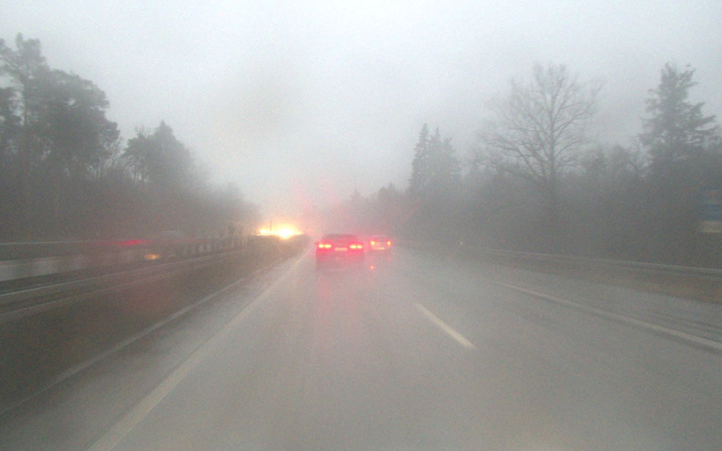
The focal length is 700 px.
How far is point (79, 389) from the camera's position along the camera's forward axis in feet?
22.3

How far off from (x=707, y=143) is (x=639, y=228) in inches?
108

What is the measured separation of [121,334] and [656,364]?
49.9 feet

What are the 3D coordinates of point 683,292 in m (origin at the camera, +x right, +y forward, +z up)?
(8.77, 19.17, -1.74)

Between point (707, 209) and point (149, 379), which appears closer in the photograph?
point (149, 379)

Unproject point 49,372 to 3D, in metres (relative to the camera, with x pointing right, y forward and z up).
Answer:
(-2.84, 6.30, -1.28)

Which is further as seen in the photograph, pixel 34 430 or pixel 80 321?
pixel 80 321

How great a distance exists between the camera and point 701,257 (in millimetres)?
18962

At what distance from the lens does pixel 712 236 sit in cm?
1888

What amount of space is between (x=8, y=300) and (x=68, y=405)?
190 centimetres

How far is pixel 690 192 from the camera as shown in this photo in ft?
62.6

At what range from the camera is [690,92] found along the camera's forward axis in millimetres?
18892

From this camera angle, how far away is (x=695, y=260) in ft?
62.1

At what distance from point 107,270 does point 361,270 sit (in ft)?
48.8

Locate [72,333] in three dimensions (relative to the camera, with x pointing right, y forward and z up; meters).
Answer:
(-3.72, 8.93, -1.32)

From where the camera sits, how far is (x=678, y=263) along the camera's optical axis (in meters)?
19.1

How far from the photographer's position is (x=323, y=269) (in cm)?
2512

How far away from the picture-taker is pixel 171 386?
22.7 ft

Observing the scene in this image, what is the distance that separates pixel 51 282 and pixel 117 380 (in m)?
3.72

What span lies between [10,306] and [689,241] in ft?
56.2

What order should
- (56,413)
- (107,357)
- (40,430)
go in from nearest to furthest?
(40,430)
(56,413)
(107,357)

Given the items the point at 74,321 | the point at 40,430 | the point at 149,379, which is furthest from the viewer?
the point at 74,321
